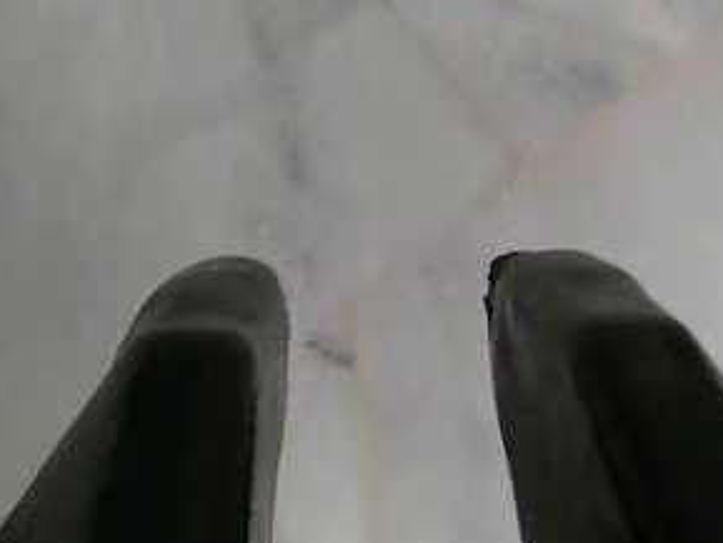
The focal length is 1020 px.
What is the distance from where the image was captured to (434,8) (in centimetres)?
69.3

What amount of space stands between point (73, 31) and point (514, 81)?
0.303m

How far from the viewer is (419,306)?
0.679m

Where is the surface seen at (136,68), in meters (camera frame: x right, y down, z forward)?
(-0.153, -0.138, 0.682)

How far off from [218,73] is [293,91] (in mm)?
52

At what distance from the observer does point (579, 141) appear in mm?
691

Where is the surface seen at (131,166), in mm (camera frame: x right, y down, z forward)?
(-154, -71, 677)

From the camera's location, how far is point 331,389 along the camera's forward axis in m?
0.672

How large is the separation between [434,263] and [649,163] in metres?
0.164

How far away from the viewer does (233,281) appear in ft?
0.267

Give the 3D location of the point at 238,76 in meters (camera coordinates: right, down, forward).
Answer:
(-0.083, -0.133, 0.685)

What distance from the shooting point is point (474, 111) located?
69.0cm

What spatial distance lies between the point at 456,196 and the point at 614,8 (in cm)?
17.4

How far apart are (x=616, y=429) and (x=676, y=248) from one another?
2.148ft

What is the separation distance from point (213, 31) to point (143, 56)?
0.051 meters

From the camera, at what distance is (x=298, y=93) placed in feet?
2.249

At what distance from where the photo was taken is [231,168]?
2.231 feet

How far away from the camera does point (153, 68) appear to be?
683 mm
